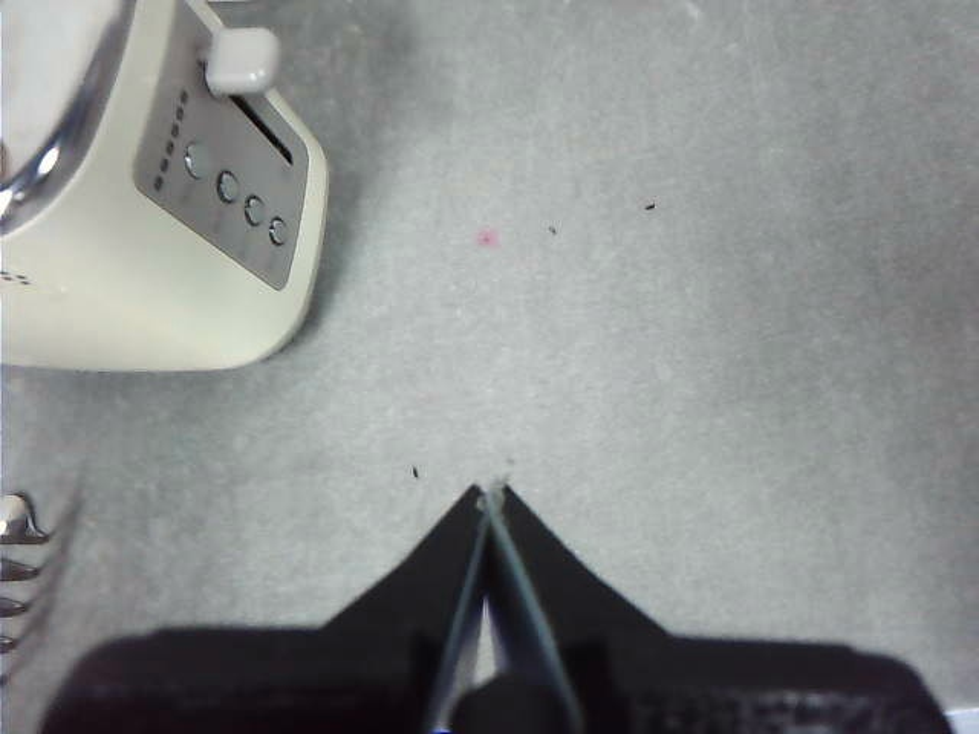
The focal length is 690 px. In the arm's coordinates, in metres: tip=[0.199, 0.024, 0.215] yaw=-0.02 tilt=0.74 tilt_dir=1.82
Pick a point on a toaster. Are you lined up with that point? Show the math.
Toaster: pixel (138, 230)
Spot straight below the gripper: (599, 561)
Error right in the picture ≈ -0.152 m
Error up in the picture ≈ 0.110 m
Picture right, in the arm's axes = (cos(yaw), sin(yaw)) = (cos(-0.02), sin(-0.02)) = (1.000, -0.020)
Picture up, in the arm's axes = (-sin(yaw), cos(yaw)) = (0.020, 1.000)
Move = error right × picture right + error up × picture up = -0.152 × (1.000, -0.020) + 0.110 × (0.020, 1.000) = (-0.150, 0.113) m
New position = tip + move = (0.199, 0.024) + (-0.150, 0.113) = (0.049, 0.137) m
Distance to move = √((-0.150)² + 0.113²) = 0.188 m
Lined up (within 0.02 m)? 0.188 ≥ 0.02, so no
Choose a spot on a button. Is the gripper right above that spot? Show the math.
Button: pixel (228, 187)
Spot straight below the gripper: (599, 561)
Error right in the picture ≈ -0.142 m
Error up in the picture ≈ 0.148 m
Picture right, in the arm's axes = (cos(yaw), sin(yaw)) = (cos(-0.02), sin(-0.02)) = (1.000, -0.020)
Picture up, in the arm's axes = (-sin(yaw), cos(yaw)) = (0.020, 1.000)
Move = error right × picture right + error up × picture up = -0.142 × (1.000, -0.020) + 0.148 × (0.020, 1.000) = (-0.139, 0.151) m
New position = tip + move = (0.199, 0.024) + (-0.139, 0.151) = (0.060, 0.175) m
Distance to move = √((-0.139)² + 0.151²) = 0.205 m
Lined up (within 0.02 m)? 0.205 ≥ 0.02, so no
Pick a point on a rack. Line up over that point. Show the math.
Rack: pixel (20, 574)
Spot straight below the gripper: (599, 561)
Error right in the picture ≈ -0.312 m
Error up in the picture ≈ -0.007 m
Picture right, in the arm's axes = (cos(yaw), sin(yaw)) = (cos(-0.02), sin(-0.02)) = (1.000, -0.020)
Picture up, in the arm's axes = (-sin(yaw), cos(yaw)) = (0.020, 1.000)
Move = error right × picture right + error up × picture up = -0.312 × (1.000, -0.020) + (-0.007) × (0.020, 1.000) = (-0.312, -0.001) m
New position = tip + move = (0.199, 0.024) + (-0.312, -0.001) = (-0.113, 0.023) m
Distance to move = √((-0.312)² + (-0.001)²) = 0.312 m
Lined up already (within 0.02 m)? 0.312 ≥ 0.02, so no
